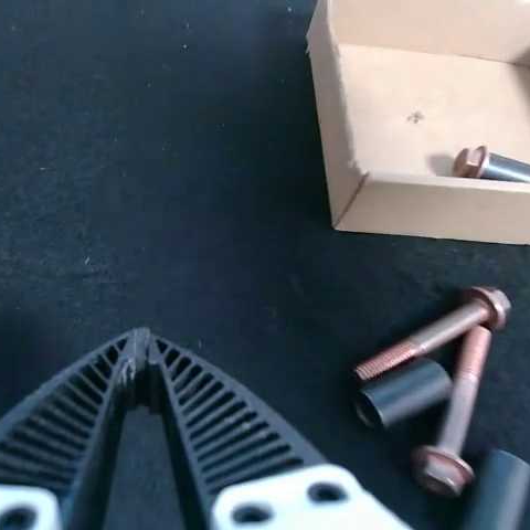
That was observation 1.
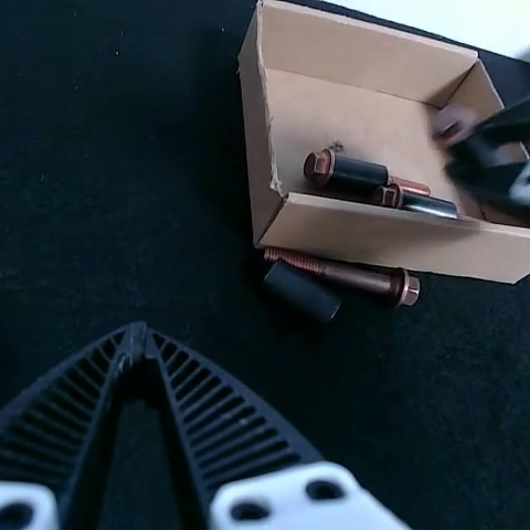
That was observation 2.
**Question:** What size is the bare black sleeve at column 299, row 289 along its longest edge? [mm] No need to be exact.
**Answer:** 34

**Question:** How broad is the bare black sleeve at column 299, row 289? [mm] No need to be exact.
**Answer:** 13

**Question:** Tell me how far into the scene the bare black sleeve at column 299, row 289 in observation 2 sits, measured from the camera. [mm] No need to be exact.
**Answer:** 215

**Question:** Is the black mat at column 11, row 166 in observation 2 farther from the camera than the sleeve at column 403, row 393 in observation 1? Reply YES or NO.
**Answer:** YES

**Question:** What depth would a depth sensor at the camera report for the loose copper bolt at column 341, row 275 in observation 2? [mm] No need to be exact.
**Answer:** 228

